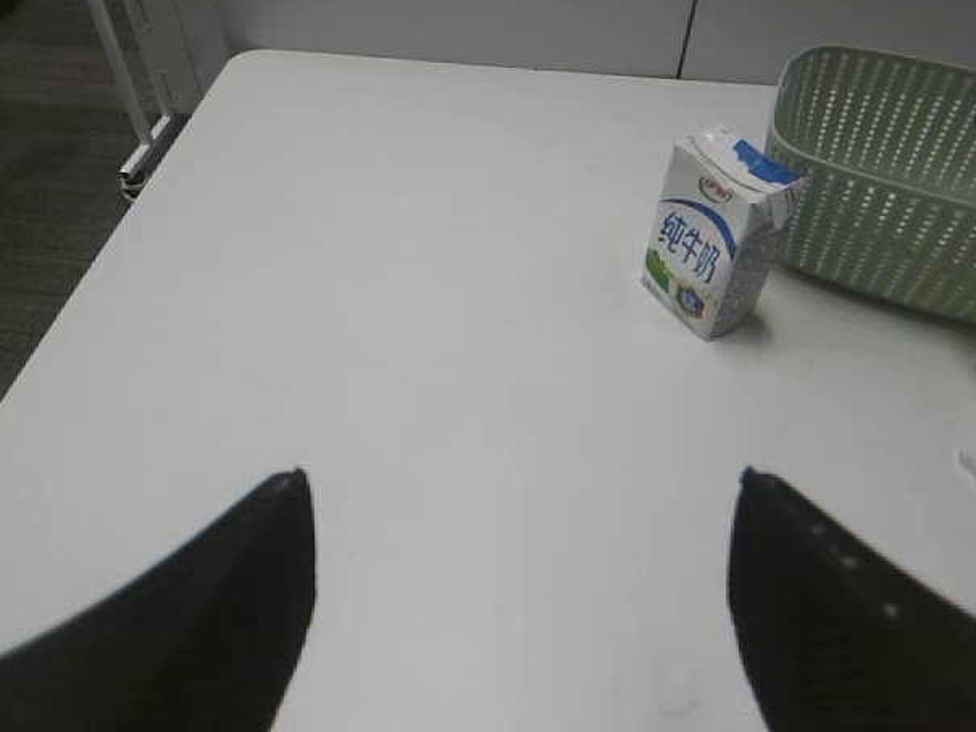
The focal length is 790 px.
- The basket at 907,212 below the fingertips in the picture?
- No.
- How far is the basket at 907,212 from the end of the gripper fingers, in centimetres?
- Roughly 40.3 cm.
